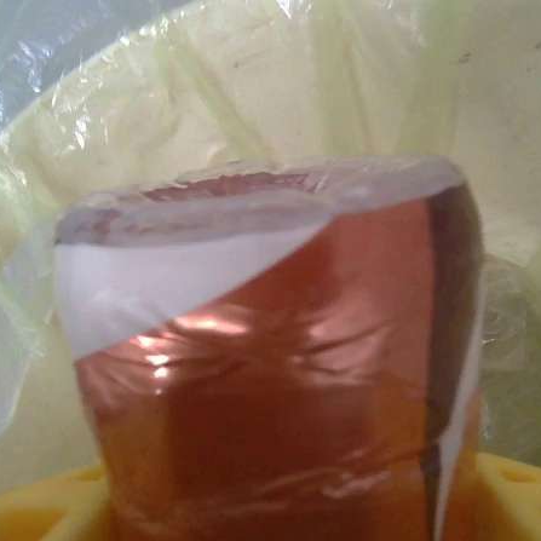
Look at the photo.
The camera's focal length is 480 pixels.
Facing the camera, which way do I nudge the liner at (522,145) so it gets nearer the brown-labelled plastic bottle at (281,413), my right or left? right
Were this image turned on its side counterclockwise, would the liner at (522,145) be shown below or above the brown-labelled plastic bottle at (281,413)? above
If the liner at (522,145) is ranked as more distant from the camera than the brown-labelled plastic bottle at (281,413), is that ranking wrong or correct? correct
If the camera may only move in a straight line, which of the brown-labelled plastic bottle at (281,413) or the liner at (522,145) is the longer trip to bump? the liner
